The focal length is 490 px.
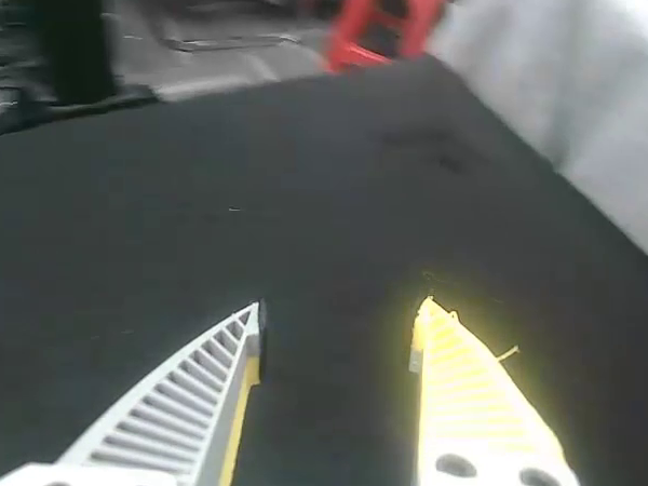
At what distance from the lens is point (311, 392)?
0.333 metres

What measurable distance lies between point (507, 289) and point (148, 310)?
283 millimetres

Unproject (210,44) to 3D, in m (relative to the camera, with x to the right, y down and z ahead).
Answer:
(-0.435, -0.757, 1.871)

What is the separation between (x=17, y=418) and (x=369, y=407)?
216 mm

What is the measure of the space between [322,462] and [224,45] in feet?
6.069

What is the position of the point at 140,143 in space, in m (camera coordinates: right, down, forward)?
(-0.168, -0.091, 0.448)

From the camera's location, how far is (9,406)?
0.292 m

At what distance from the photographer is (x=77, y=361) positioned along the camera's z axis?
0.317 m

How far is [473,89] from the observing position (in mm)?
649

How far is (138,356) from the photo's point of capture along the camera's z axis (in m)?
0.326

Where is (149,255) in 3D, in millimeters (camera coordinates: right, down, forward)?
(-133, 9, 375)

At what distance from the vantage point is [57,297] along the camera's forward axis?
34.1 centimetres

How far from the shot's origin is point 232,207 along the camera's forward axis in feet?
1.372

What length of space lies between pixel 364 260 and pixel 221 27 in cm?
182.8

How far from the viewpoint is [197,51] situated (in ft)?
6.015

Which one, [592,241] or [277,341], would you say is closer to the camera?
[277,341]

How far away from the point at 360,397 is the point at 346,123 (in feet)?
0.960

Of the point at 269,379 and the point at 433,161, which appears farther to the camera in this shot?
the point at 433,161

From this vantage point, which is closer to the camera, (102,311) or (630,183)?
(102,311)

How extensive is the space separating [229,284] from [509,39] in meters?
0.472

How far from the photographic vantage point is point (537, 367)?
371mm
